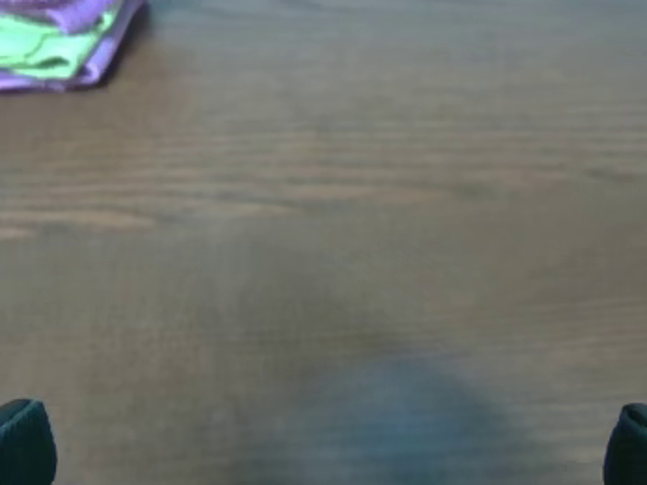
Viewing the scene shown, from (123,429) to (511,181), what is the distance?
0.235 meters

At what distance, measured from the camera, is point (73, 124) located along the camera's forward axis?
375 mm

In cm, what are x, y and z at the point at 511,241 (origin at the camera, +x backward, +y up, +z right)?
(-30.8, 0.1, 9.6)

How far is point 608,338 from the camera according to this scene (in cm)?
26.9

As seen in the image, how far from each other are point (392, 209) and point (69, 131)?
0.672 feet

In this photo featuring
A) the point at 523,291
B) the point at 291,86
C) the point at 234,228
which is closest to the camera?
the point at 523,291

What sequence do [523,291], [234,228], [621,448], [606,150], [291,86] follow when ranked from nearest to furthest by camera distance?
1. [621,448]
2. [523,291]
3. [234,228]
4. [606,150]
5. [291,86]

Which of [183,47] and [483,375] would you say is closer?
[483,375]

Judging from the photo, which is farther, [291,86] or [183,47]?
[183,47]

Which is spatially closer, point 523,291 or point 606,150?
point 523,291

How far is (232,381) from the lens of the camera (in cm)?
25.5

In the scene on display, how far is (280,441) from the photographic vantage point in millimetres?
238

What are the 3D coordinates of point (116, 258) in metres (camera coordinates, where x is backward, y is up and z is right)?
(-0.301, -0.008, -0.103)

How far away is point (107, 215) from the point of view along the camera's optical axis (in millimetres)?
321

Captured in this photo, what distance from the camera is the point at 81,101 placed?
0.392 m

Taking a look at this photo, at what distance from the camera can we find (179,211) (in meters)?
0.323

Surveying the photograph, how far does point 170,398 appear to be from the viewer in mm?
250

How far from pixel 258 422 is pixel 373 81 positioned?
0.826 ft

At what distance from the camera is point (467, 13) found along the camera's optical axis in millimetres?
472

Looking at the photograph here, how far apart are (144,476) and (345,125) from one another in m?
0.230

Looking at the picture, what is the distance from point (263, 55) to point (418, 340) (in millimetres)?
254

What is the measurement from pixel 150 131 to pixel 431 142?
172 mm

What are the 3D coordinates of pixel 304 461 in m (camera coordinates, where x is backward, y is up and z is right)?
(-0.232, -0.083, -0.007)
